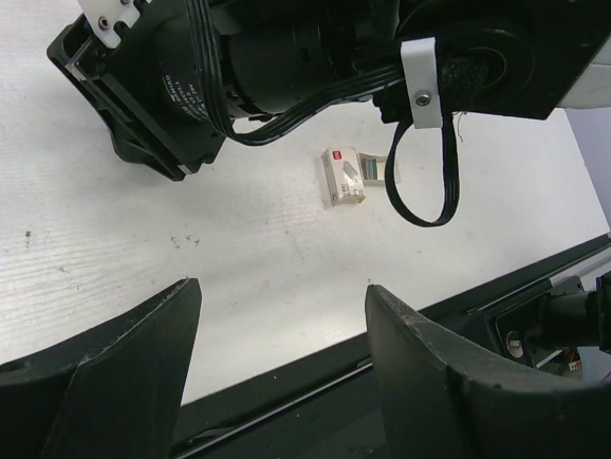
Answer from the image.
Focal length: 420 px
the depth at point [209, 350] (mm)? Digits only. 309
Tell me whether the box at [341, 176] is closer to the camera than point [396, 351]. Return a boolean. false
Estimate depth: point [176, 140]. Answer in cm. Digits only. 23
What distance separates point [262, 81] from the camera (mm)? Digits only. 181
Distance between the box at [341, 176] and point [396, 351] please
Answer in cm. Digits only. 31
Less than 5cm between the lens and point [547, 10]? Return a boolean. false
